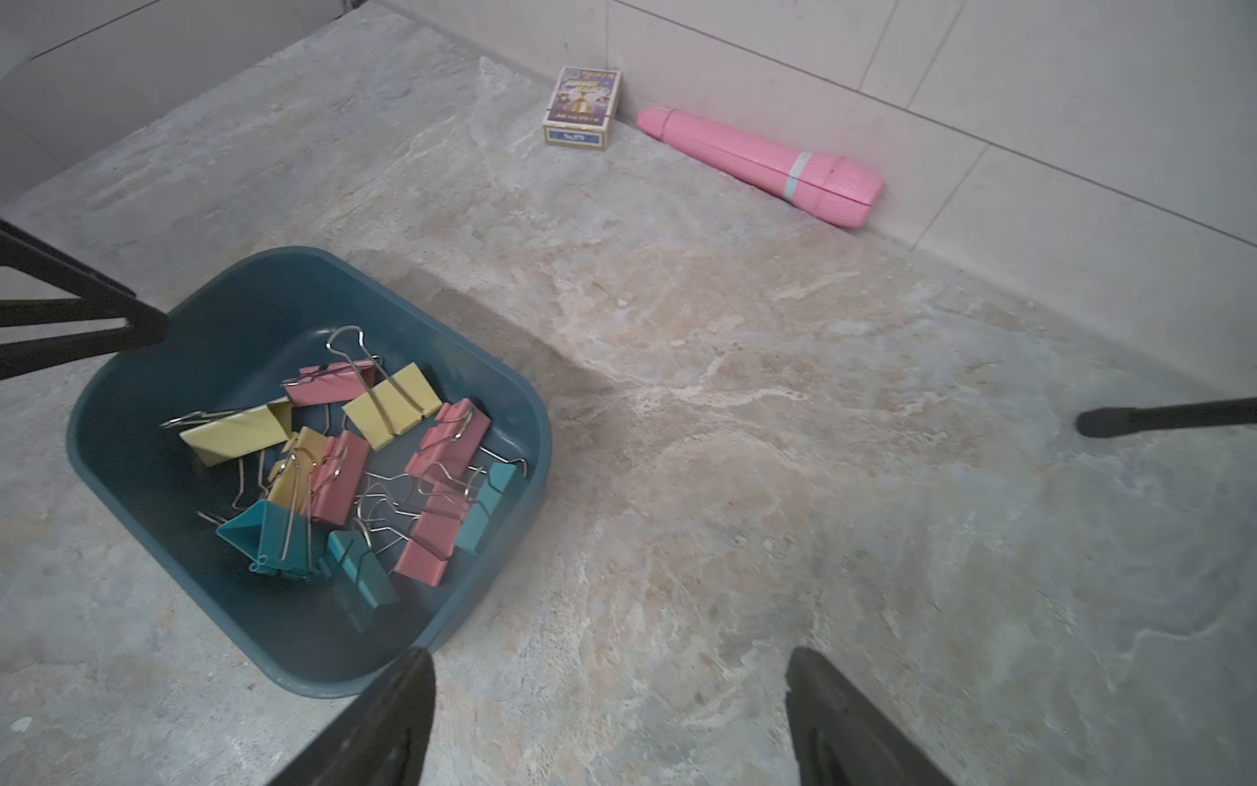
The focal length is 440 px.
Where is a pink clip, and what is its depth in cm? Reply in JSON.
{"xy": [342, 467], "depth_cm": 26.6}
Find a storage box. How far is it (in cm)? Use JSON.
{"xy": [586, 91], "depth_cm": 43.2}
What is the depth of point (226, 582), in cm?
20.9
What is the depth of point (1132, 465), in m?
0.281
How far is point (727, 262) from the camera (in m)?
0.360
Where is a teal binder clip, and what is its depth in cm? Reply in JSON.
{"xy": [504, 479], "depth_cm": 25.7}
